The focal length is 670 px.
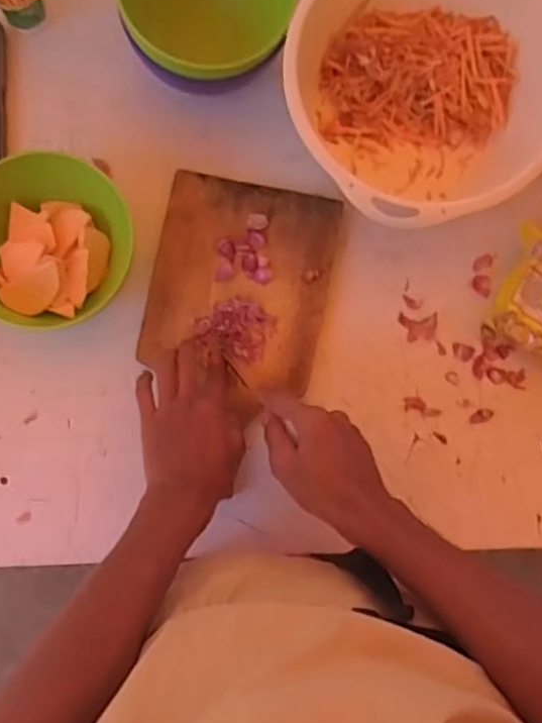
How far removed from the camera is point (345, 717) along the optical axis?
0.292 m

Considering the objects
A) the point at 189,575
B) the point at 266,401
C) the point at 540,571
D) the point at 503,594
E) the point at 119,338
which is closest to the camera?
the point at 503,594

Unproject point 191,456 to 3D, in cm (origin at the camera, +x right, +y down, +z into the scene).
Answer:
(-6.3, 7.5, 51.9)

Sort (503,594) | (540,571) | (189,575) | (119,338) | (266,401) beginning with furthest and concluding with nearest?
(540,571), (119,338), (266,401), (189,575), (503,594)

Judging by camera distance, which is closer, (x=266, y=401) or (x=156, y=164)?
(x=266, y=401)

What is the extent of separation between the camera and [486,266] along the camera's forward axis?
0.669 meters

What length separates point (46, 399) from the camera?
2.013 feet

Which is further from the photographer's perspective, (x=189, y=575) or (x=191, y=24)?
(x=191, y=24)

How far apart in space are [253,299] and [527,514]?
1.074ft

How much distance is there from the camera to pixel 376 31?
65.8 centimetres

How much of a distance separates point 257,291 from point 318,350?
0.081 meters

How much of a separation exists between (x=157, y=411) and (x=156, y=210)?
0.228 meters

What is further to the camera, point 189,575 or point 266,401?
point 266,401

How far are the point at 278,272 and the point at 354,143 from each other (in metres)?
0.151

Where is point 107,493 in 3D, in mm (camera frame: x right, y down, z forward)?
(-153, 123, 613)

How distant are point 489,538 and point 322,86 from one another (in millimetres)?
459

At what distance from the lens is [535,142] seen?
0.617 m

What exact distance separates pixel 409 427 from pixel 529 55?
0.347 metres

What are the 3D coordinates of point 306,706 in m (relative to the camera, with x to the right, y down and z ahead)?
(0.016, 0.156, 0.293)

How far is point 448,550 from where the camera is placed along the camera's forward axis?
0.447 metres

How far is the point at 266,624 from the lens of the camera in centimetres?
37.8

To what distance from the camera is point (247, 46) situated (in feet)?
2.072

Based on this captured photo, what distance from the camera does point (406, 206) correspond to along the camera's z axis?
0.572 metres
